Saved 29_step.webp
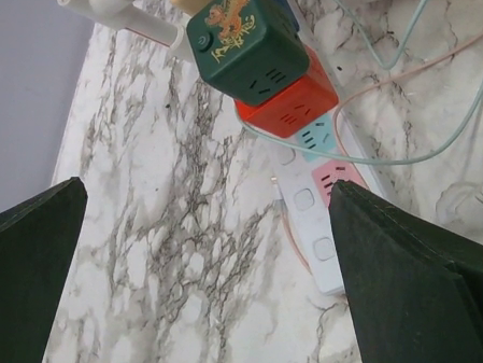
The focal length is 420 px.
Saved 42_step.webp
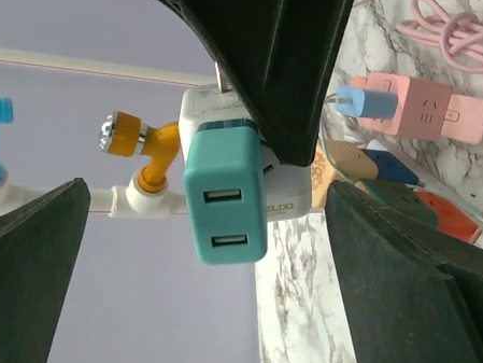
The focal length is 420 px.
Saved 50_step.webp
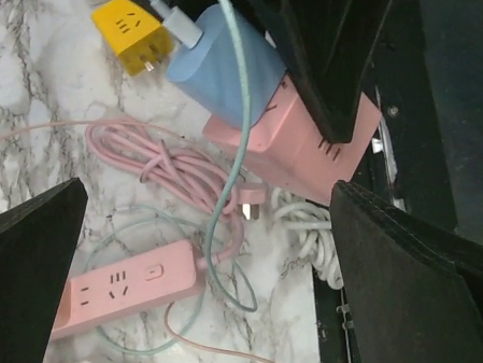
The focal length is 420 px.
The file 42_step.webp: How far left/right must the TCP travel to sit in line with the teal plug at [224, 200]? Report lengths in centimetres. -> 0.6 cm right
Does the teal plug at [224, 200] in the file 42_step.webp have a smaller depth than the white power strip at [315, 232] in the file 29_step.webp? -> Yes
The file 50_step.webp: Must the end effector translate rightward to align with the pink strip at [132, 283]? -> No
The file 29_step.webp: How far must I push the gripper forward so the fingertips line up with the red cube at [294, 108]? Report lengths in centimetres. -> About 14.1 cm
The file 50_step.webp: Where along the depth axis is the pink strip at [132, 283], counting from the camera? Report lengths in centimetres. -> About 37.3 cm
